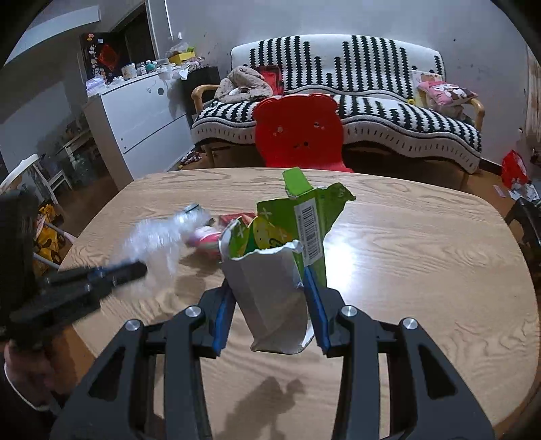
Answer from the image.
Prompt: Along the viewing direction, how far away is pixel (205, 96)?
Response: ~120.6 cm.

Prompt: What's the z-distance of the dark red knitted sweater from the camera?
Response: I don't see any dark red knitted sweater in this image.

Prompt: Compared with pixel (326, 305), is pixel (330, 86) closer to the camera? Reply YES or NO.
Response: NO.

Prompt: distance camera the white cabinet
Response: ~113.5 cm.

